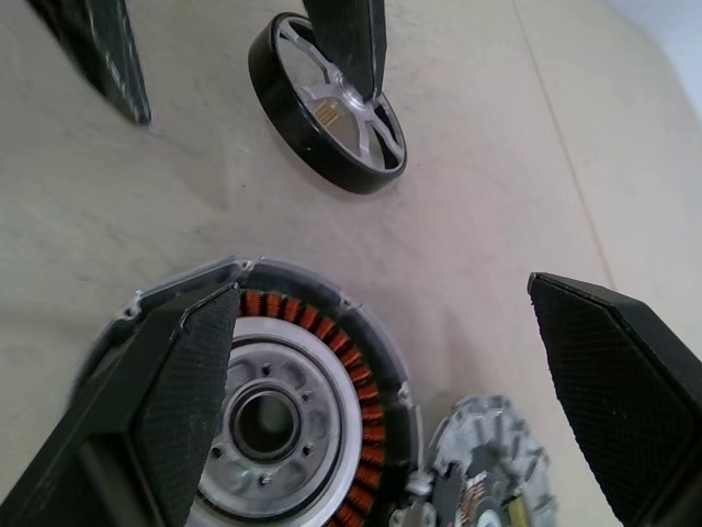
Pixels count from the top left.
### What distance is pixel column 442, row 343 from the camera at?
~193 mm

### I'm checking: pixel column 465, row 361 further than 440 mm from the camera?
No

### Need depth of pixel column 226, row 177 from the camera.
~170 mm

